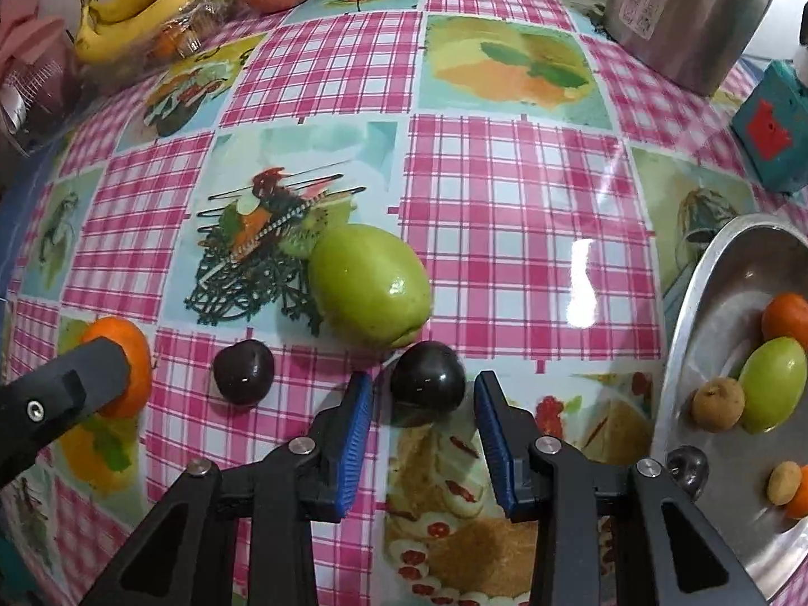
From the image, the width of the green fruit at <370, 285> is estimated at 4.1 cm.
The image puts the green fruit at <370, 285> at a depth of 10.7 cm.
